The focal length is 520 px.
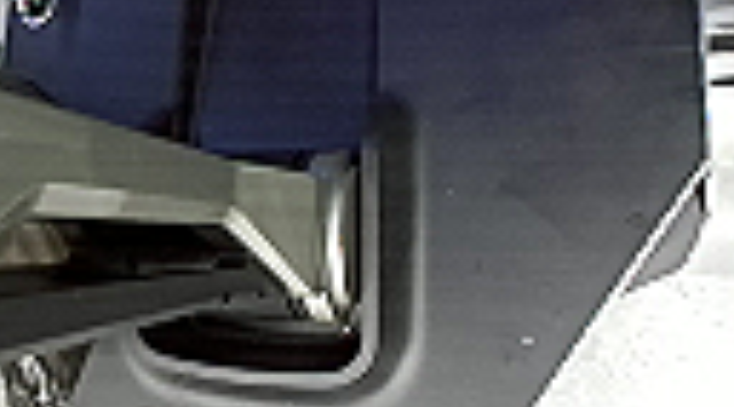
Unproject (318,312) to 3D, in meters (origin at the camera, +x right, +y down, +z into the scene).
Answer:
(-0.032, 0.072, 0.338)

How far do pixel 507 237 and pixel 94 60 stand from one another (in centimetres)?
42.8

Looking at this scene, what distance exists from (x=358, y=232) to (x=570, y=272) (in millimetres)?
155

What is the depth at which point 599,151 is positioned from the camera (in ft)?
1.273

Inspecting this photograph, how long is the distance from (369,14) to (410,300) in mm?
237

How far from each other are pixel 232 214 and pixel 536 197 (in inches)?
9.67

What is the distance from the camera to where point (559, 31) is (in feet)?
1.310

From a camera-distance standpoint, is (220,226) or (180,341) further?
(180,341)

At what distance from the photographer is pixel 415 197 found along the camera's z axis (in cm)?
40.6

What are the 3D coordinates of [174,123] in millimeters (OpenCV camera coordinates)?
(-184, -77, 484)

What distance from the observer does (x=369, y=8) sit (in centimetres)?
43.4

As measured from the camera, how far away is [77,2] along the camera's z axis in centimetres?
50.6

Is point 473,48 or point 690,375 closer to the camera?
point 473,48

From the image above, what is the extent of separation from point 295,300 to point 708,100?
12.05 inches

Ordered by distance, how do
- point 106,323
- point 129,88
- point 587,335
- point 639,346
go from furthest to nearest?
1. point 639,346
2. point 129,88
3. point 587,335
4. point 106,323

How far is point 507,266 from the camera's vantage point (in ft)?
1.282

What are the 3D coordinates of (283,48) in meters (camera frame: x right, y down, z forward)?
(-0.076, -0.140, 0.465)

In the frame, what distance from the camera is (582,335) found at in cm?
37.1

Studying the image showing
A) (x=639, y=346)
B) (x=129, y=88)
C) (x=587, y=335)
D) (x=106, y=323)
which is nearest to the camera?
(x=106, y=323)

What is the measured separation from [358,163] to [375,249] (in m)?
0.072

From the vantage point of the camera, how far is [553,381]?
36.3 centimetres

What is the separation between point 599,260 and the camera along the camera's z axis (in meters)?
0.381

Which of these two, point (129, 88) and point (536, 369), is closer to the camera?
point (536, 369)
